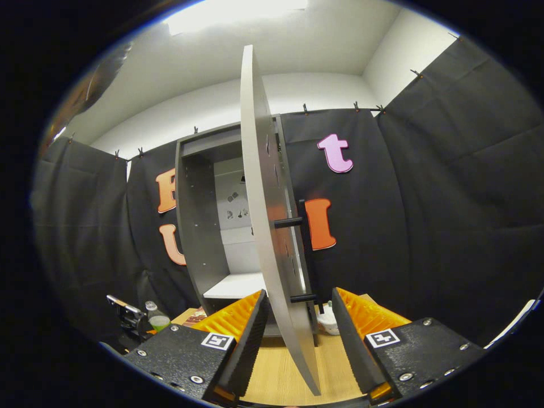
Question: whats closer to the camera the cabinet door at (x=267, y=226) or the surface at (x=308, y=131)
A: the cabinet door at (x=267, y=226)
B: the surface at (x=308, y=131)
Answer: A: the cabinet door at (x=267, y=226)

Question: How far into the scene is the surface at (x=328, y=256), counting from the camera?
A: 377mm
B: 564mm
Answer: A: 377mm

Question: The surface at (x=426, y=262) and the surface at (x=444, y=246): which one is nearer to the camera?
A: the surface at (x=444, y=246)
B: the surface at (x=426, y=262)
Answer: A: the surface at (x=444, y=246)

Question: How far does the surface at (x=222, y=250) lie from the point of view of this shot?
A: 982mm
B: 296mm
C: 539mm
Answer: B: 296mm

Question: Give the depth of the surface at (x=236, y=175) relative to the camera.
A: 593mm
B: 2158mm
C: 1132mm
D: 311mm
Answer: D: 311mm

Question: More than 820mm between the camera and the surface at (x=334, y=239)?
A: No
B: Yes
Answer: A: No

